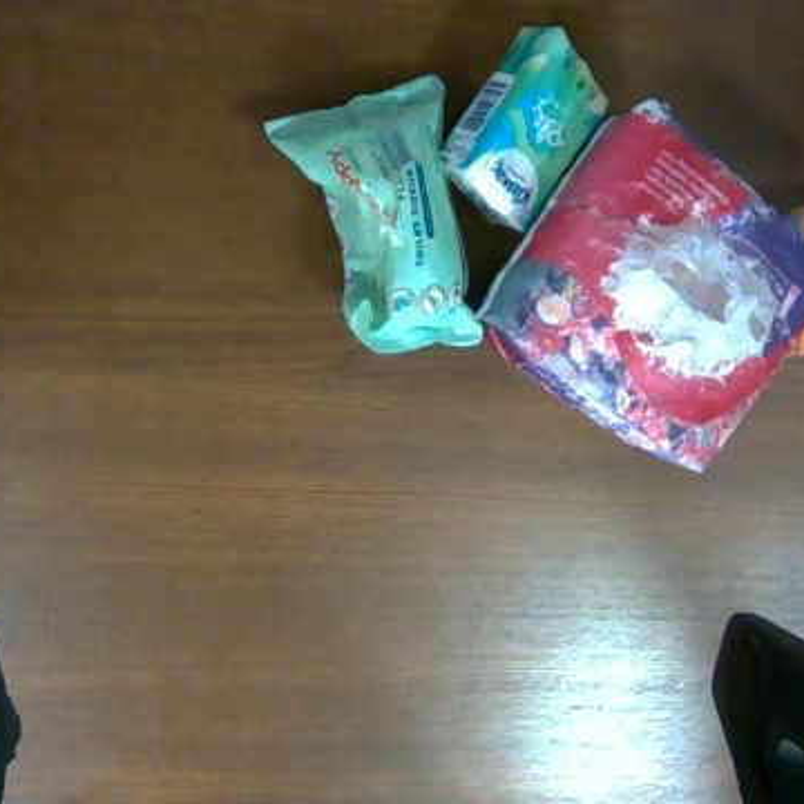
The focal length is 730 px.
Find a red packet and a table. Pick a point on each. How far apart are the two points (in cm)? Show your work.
Red packet: pixel (653, 293), depth ≈ 31.5 cm
Table: pixel (586, 651), depth ≈ 41.7 cm
Gap in the image plane ≈ 19.0 cm
Depth gap = 41.7 - 31.5 = 10.2 cm
Straight-line distance = √(gap in the image plane² + depth gap²) = √(19.0² + 10.2²) = 21.6 cm
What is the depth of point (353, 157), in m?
0.31
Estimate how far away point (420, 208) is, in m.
0.31
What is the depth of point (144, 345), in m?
0.35
